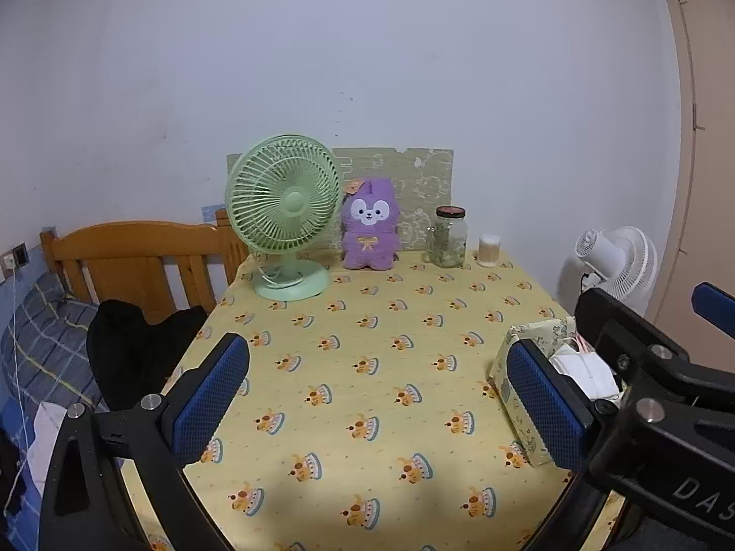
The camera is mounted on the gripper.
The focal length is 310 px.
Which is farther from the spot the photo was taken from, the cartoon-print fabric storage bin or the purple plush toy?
The purple plush toy
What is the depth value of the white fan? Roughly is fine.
Approx. 72 centimetres
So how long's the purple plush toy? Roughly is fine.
Approx. 22 centimetres
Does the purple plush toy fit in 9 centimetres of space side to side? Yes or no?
No
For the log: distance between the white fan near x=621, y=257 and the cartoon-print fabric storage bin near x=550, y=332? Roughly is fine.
Approx. 62 centimetres
